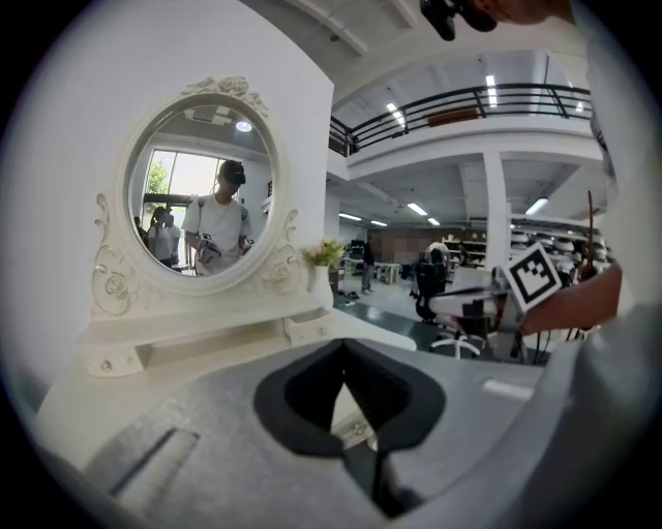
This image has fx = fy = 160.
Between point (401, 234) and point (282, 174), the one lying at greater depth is point (401, 234).
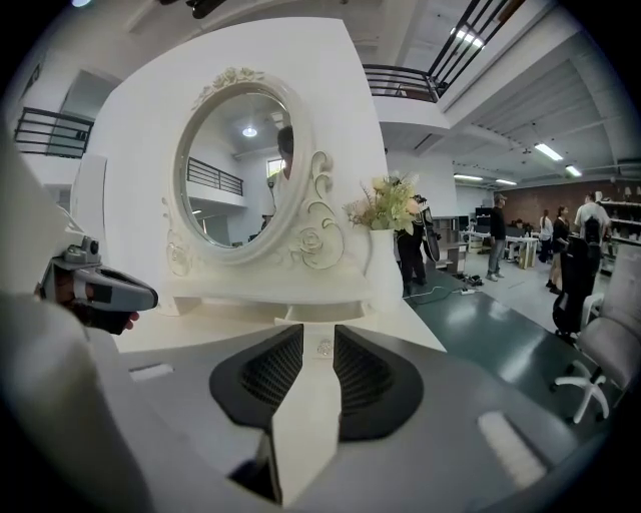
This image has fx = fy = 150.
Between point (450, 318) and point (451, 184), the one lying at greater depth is point (451, 184).
